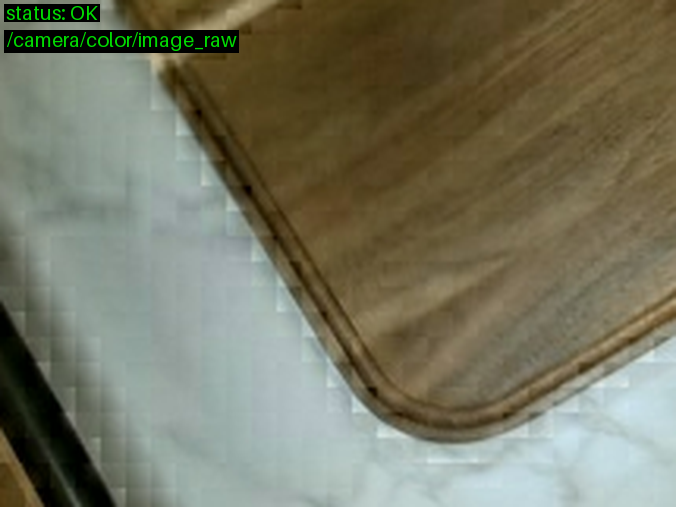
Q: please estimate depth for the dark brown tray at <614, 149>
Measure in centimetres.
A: Around 41.4 centimetres.
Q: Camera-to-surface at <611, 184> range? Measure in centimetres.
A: Around 41.4 centimetres.
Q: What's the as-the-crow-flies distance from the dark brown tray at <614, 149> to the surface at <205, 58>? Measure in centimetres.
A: Around 19.0 centimetres.
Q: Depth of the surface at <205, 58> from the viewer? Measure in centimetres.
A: Around 45.3 centimetres.
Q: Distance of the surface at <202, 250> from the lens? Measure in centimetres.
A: Around 46.2 centimetres.
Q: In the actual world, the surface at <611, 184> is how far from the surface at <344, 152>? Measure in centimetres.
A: Around 12.0 centimetres.
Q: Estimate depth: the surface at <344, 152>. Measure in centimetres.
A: Around 43.8 centimetres.
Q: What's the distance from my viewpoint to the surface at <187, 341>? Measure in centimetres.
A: Around 46.1 centimetres.
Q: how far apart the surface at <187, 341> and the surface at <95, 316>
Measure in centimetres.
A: Around 4.4 centimetres.
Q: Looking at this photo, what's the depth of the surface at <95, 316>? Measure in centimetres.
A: Around 47.0 centimetres.
